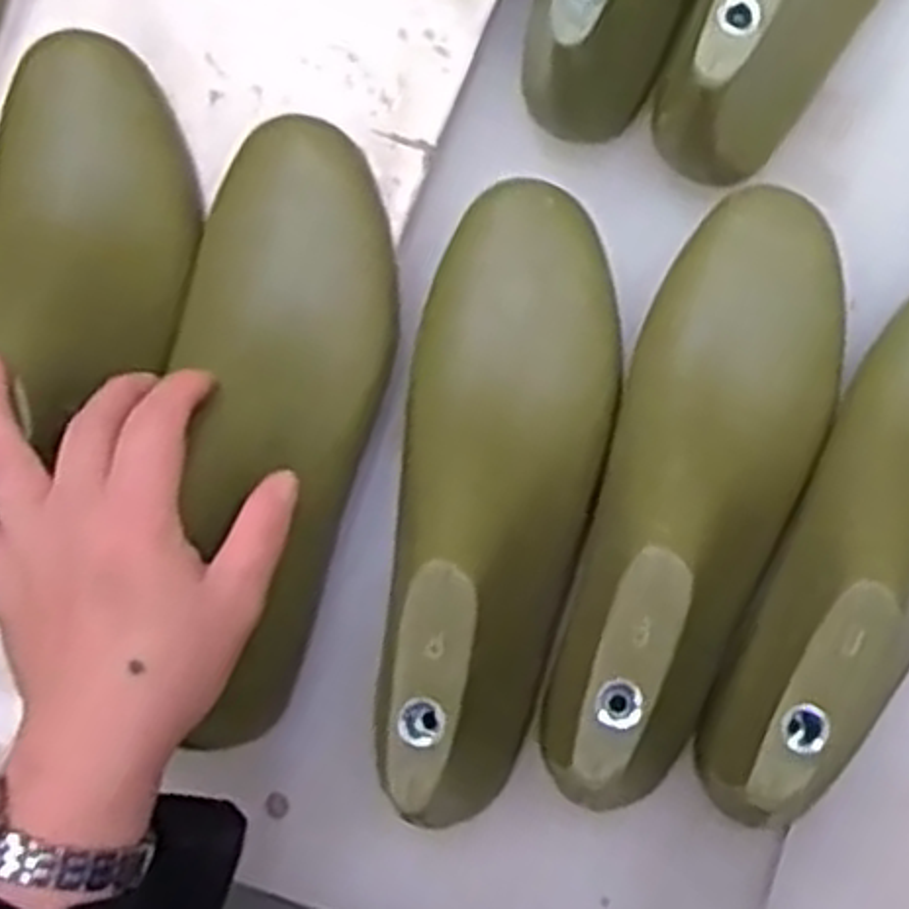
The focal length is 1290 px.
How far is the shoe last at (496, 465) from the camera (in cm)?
48.3
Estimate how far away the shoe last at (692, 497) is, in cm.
49.2
